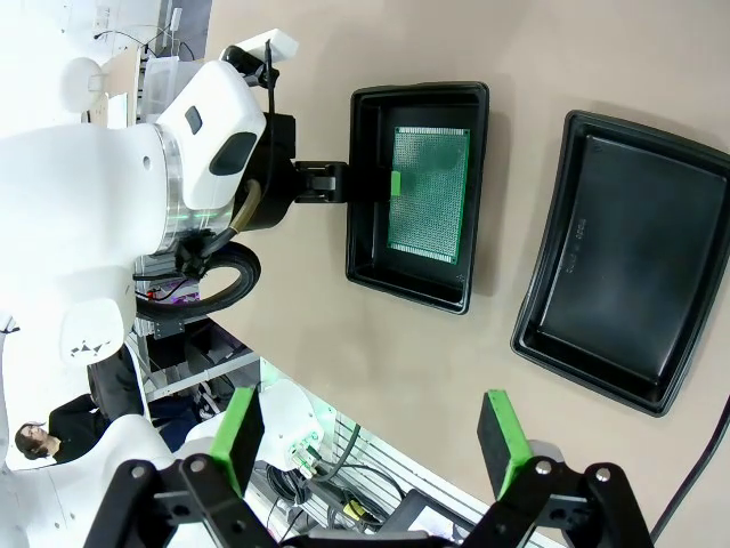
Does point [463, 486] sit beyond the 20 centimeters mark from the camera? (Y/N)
Y.
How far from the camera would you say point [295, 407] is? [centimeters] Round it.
78 centimeters.
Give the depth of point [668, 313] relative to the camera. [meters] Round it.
0.24 meters.
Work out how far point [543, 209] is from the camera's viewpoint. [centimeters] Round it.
30 centimeters.
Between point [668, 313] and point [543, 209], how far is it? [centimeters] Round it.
13 centimeters.
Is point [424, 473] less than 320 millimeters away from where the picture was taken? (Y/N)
N.
